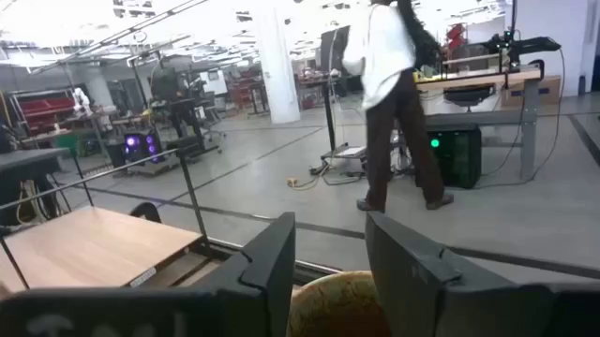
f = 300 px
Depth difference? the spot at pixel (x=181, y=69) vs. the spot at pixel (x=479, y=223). In this image, the spot at pixel (x=181, y=69) is behind the spot at pixel (x=479, y=223) by roughly 313 cm.
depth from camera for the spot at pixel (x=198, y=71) The range from the camera to the spot at pixel (x=198, y=71) is 516 cm.
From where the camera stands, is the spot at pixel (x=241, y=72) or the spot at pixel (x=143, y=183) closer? For the spot at pixel (x=241, y=72) versus the spot at pixel (x=143, y=183), closer to the camera is the spot at pixel (x=143, y=183).
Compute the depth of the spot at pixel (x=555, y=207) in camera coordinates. Relative to the camera, the spot at pixel (x=555, y=207) sits at a depth of 194 cm.
